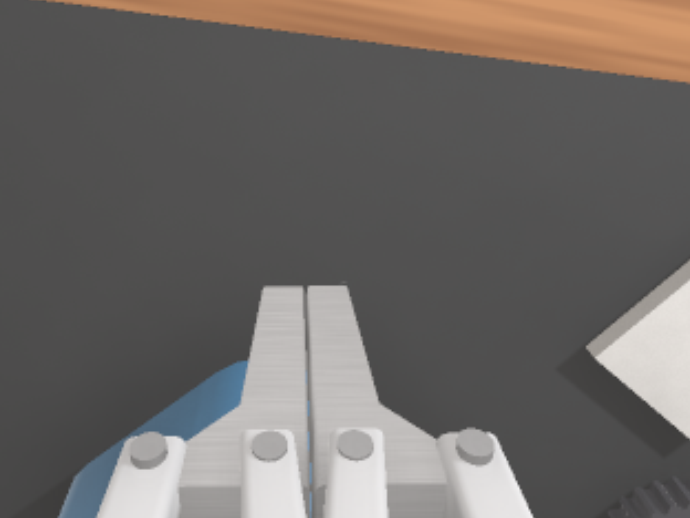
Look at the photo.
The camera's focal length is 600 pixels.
Question: Along the viewing direction, how far away is the spot at (x=74, y=342) in inches? Digits only.
Answer: 8

Question: Give the depth of the spot at (x=69, y=419) relative to the camera. Measure in inches. Digits only.
Answer: 8

Question: Could you figure out which of the spot at (x=304, y=131) and the spot at (x=611, y=315) is farther away?
Answer: spot at (x=611, y=315)

Question: Please report the distance between the lens and the spot at (x=151, y=171). Measure in inches. Digits only.
Answer: 7

Question: Tell me how far into the scene the spot at (x=662, y=448) sits, measured from the camera. Measure in inches. Digits only.
Answer: 10

Question: how far away is the spot at (x=370, y=40) from the camera in this shot
Measure in inches. Digits only.
Answer: 7

Question: How far is the spot at (x=151, y=171) to the spot at (x=370, y=40) in inches? Digits only.
Answer: 3

